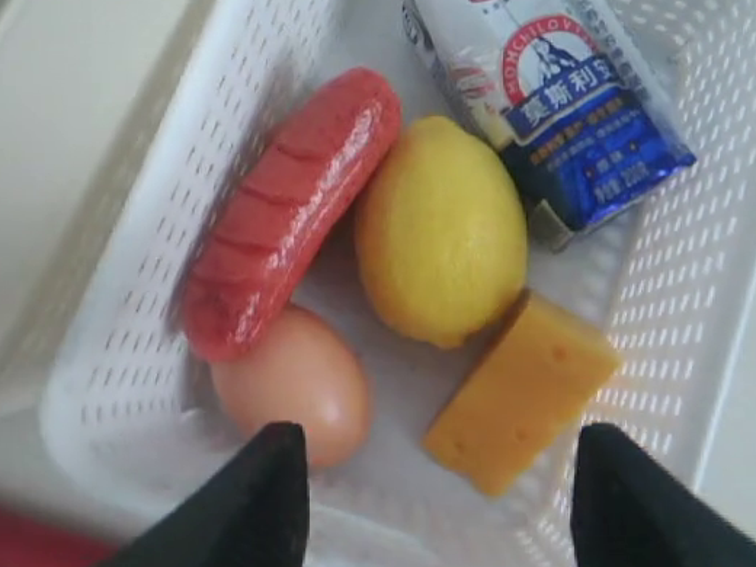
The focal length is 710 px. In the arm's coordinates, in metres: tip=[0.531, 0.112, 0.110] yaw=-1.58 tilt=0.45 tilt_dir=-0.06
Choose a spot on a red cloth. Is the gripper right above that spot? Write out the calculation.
Red cloth: at (25, 559)
Spot straight below the gripper: (423, 408)
Error right in the picture ≈ -0.123 m
Error up in the picture ≈ -0.046 m
Picture right, in the arm's axes = (cos(yaw), sin(yaw)) = (cos(-1.58), sin(-1.58)) = (-0.009, -1.000)
Picture up, in the arm's axes = (-sin(yaw), cos(yaw)) = (1.000, -0.009)
Move = error right × picture right + error up × picture up = -0.123 × (-0.009, -1.000) + (-0.046) × (1.000, -0.009) = (-0.045, 0.123) m
Target = tip + move = (0.531, 0.112) + (-0.045, 0.123) = (0.486, 0.235) m
Distance to move = √((-0.045)² + 0.123²) = 0.131 m
Lined up (within 0.02 m)? 0.131 ≥ 0.02, so no
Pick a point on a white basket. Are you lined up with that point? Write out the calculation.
White basket: at (422, 561)
Spot straight below the gripper: (423, 408)
Error right in the picture ≈ -0.002 m
Error up in the picture ≈ -0.033 m
Picture right, in the arm's axes = (cos(yaw), sin(yaw)) = (cos(-1.58), sin(-1.58)) = (-0.009, -1.000)
Picture up, in the arm's axes = (-sin(yaw), cos(yaw)) = (1.000, -0.009)
Move = error right × picture right + error up × picture up = -0.002 × (-0.009, -1.000) + (-0.033) × (1.000, -0.009) = (-0.033, 0.002) m
Target = tip + move = (0.531, 0.112) + (-0.033, 0.002) = (0.498, 0.114) m
Distance to move = √((-0.033)² + 0.002²) = 0.033 m
Lined up (within 0.02 m)? 0.033 ≥ 0.02, so no
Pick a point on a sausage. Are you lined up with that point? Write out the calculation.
Sausage: at (329, 147)
Spot straight below the gripper: (423, 408)
Error right in the picture ≈ -0.030 m
Error up in the picture ≈ 0.077 m
Picture right, in the arm's axes = (cos(yaw), sin(yaw)) = (cos(-1.58), sin(-1.58)) = (-0.009, -1.000)
Picture up, in the arm's axes = (-sin(yaw), cos(yaw)) = (1.000, -0.009)
Move = error right × picture right + error up × picture up = -0.030 × (-0.009, -1.000) + 0.077 × (1.000, -0.009) = (0.077, 0.029) m
Target = tip + move = (0.531, 0.112) + (0.077, 0.029) = (0.608, 0.141) m
Distance to move = √(0.077² + 0.029²) = 0.082 m
Lined up (within 0.02 m)? 0.082 ≥ 0.02, so no
